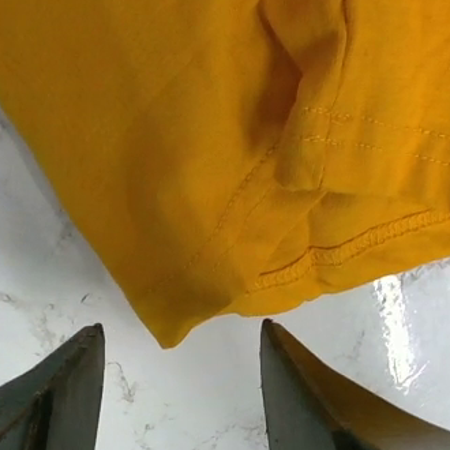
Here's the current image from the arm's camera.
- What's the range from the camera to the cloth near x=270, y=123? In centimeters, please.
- 13.3 cm.
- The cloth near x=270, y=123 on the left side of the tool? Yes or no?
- No.
